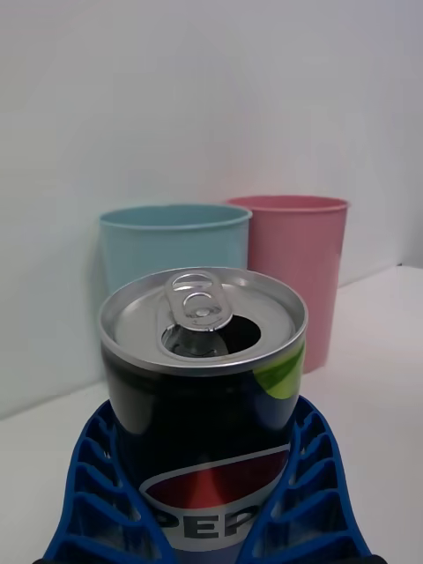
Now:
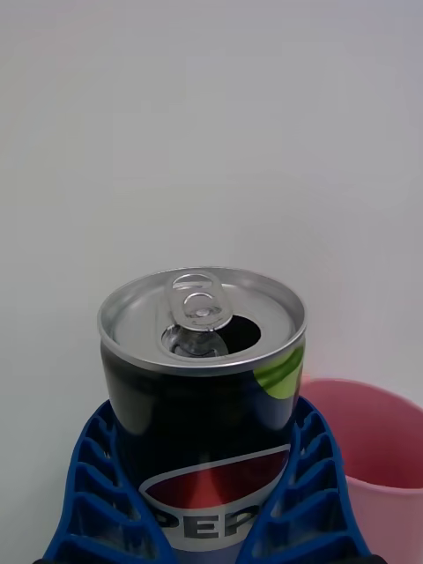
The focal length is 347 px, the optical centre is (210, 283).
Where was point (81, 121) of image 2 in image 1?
out of view
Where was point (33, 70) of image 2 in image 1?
out of view
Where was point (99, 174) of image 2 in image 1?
out of view
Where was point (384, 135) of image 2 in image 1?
out of view
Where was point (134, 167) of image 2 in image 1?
out of view
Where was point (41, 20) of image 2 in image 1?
out of view
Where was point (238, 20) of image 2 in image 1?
out of view
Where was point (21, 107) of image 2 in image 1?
out of view
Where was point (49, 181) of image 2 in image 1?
out of view
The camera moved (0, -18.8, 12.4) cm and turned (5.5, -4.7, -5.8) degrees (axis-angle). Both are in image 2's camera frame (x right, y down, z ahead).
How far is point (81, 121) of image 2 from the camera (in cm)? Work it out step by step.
Same point in image 1: out of view, so can't triangulate
Depth by eye ≈ 23.6 cm
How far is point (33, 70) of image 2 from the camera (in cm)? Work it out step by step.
Same point in image 1: out of view, so can't triangulate
Depth by eye ≈ 21.6 cm
